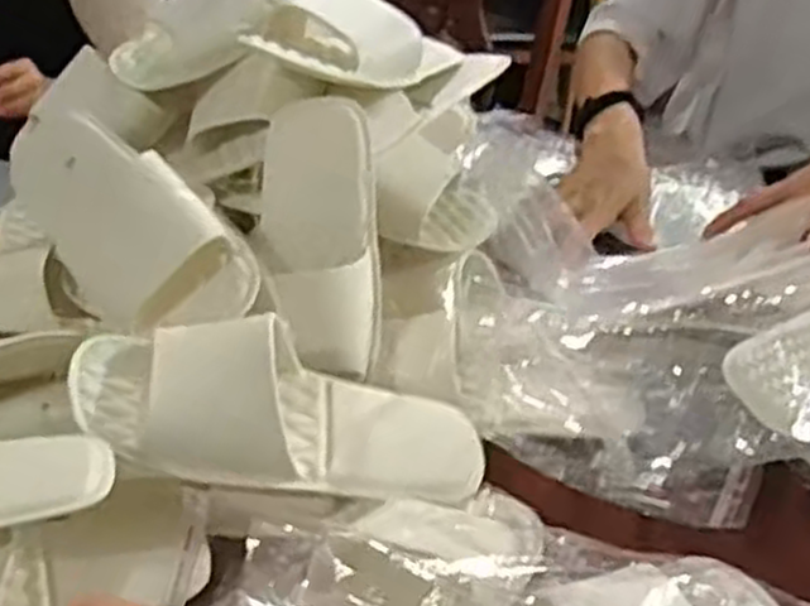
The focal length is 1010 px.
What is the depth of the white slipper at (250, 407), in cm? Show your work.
Edge pixels: (68, 394), (472, 425)
True span across the line of sight ≈ 25.0 cm
Apparent span = sqrt((472 - 68)^2 + (425 - 394)^2) = 405 px
Distance from the camera = focal length * true span / apparent span = 1010 * 25.0 / 405 = 62.3 cm
